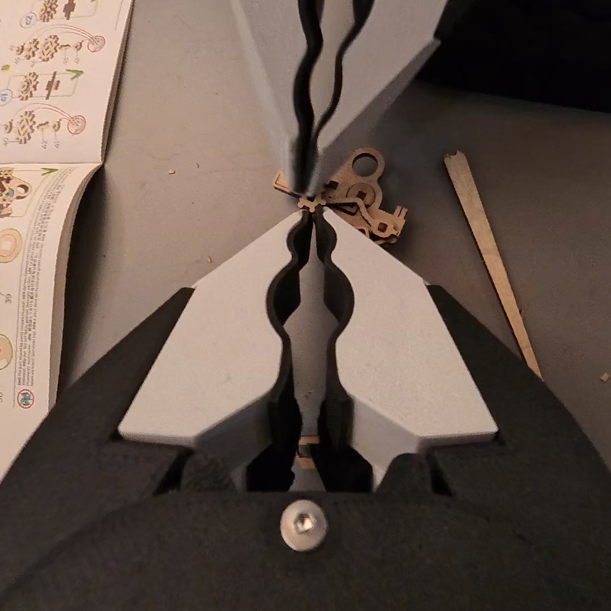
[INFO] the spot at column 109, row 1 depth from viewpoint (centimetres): 19.2
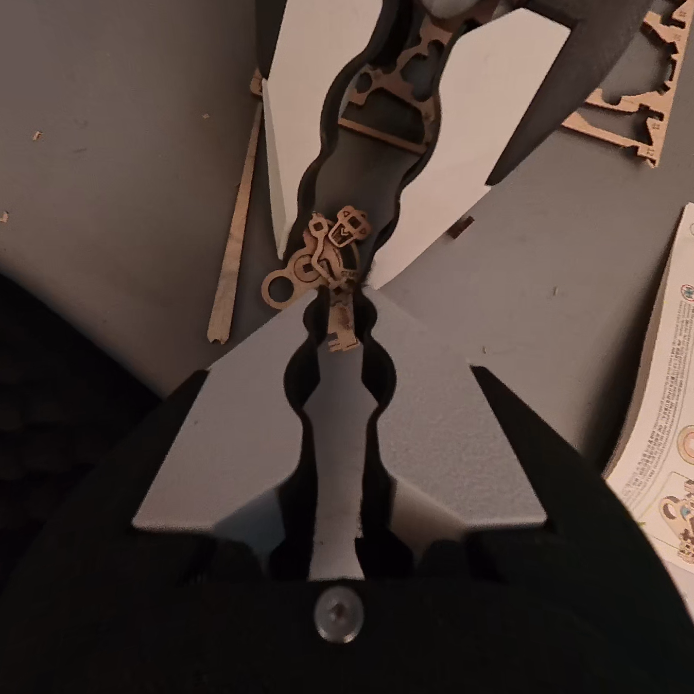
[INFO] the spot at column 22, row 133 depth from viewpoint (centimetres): 16.6
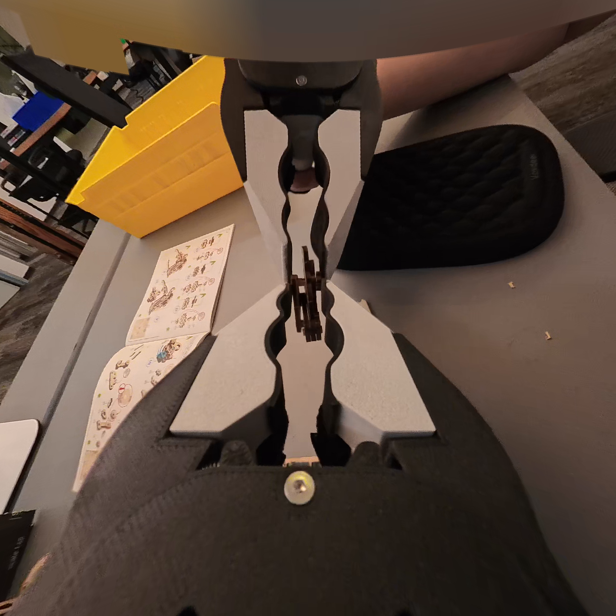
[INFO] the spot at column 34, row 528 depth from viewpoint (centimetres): 25.6
